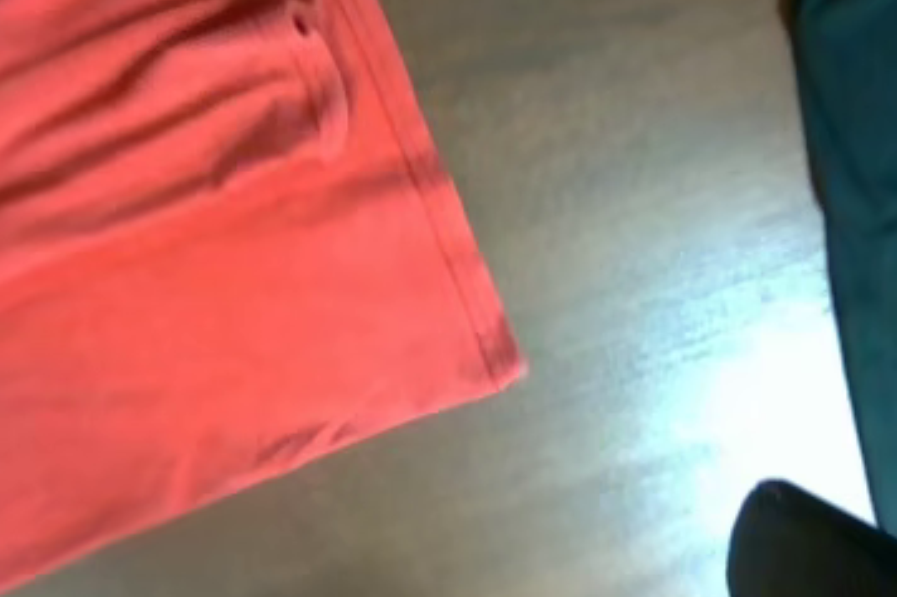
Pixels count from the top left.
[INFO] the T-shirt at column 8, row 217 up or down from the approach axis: Down.
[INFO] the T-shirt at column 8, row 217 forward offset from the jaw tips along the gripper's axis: 24.6 cm.
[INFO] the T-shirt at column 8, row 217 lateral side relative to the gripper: Left.
